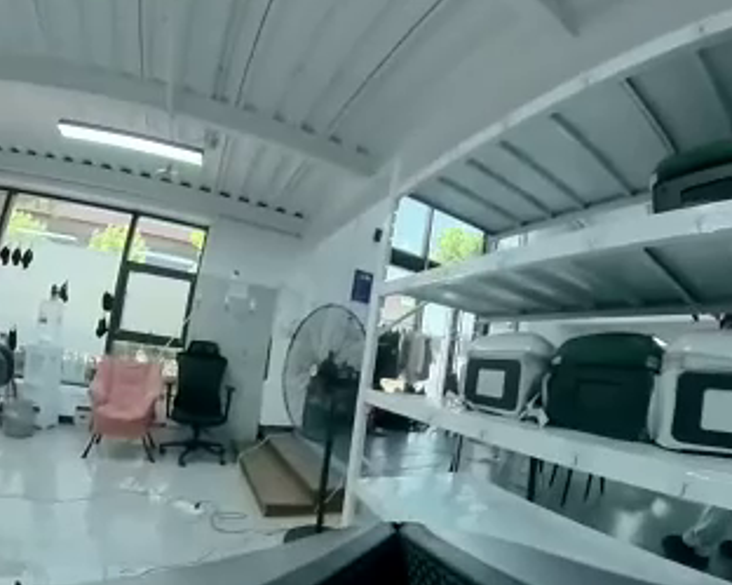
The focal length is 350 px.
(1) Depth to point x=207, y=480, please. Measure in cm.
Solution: 256.2 cm
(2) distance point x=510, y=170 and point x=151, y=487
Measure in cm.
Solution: 301.6 cm
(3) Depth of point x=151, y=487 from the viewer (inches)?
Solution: 86.8 in
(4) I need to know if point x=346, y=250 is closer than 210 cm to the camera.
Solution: No
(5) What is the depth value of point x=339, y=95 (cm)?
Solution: 237.2 cm
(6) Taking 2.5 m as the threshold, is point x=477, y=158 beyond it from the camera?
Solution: No
